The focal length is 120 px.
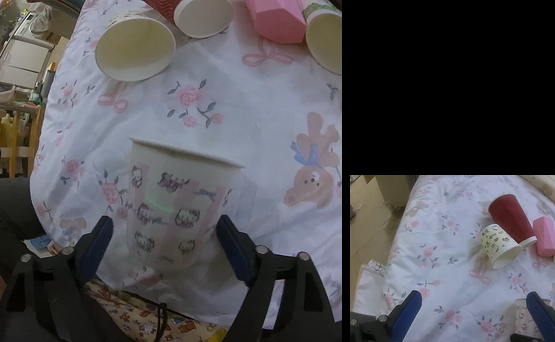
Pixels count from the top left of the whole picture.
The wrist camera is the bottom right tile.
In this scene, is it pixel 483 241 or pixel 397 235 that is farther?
pixel 397 235

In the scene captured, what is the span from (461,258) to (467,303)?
0.09 m

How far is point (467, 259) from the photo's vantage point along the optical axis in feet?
0.84

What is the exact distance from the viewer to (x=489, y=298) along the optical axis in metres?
0.22

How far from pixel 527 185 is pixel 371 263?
887 millimetres

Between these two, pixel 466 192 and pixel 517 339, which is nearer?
pixel 517 339

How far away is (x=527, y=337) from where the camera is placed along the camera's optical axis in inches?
4.80

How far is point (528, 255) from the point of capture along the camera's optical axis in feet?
0.88

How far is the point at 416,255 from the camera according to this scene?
0.798ft

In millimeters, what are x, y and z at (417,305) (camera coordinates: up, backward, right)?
(-43, -107, -34)

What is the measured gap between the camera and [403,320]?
3.15 inches

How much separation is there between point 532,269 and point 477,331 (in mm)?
193

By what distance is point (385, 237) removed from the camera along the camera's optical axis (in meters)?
0.86

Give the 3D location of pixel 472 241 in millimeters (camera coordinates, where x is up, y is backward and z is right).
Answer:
(38, -274, 44)

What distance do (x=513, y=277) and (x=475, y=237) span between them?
12.4 cm

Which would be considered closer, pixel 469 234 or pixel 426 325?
pixel 426 325

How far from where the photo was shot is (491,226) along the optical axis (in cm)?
23.1
